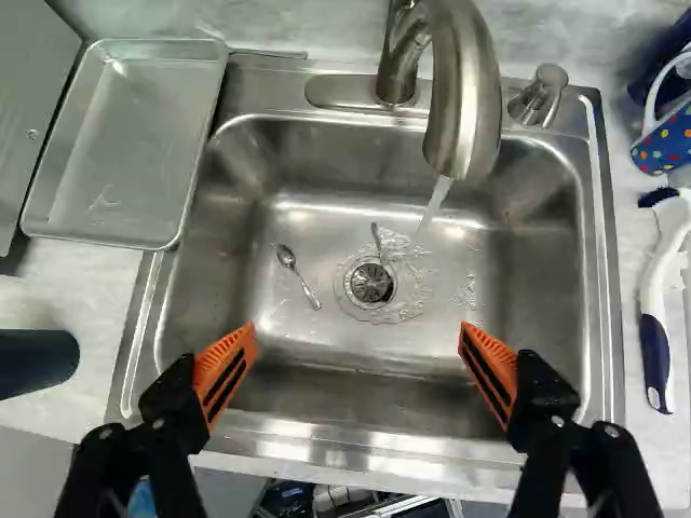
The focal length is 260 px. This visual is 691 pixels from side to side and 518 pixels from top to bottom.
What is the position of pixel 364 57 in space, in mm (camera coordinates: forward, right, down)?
(389, 13, -324)

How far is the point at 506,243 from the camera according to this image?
1.568 feet

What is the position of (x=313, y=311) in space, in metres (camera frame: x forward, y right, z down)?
(0.548, -0.090, 0.087)

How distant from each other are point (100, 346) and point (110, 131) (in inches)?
12.43

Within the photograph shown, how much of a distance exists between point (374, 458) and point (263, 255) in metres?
0.42

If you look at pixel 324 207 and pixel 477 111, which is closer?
pixel 477 111

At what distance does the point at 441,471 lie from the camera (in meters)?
0.31

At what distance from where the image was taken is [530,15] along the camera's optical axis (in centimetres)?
32.0

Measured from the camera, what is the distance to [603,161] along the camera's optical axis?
35.1 centimetres

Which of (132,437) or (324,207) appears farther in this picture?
(324,207)

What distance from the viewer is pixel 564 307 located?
1.155 ft

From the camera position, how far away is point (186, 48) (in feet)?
1.25

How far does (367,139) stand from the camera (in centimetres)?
39.9

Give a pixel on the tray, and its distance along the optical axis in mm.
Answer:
[120, 151], 371 mm

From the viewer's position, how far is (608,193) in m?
0.34

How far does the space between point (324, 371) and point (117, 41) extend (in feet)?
2.10

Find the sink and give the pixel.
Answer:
[540,281]

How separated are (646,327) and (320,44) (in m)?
0.59

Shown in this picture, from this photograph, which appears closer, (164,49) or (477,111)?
(477,111)
